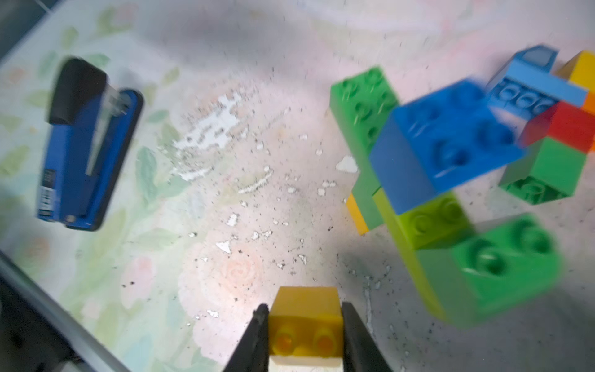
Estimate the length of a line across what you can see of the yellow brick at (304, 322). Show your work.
Physical span ≈ 2.9 cm
Opposite edges: (268, 322), (342, 322)
Apparent span = 342 − 268 = 74 px
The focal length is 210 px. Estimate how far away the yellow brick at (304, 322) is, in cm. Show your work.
Depth = focal length × physical span / apparent span = 210 × 2.9 / 74 = 8.2 cm
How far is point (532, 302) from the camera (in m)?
0.169
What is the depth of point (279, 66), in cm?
25.3
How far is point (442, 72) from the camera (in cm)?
23.4
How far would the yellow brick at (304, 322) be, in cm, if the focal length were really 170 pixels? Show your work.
Depth = focal length × physical span / apparent span = 170 × 2.9 / 74 = 6.7 cm
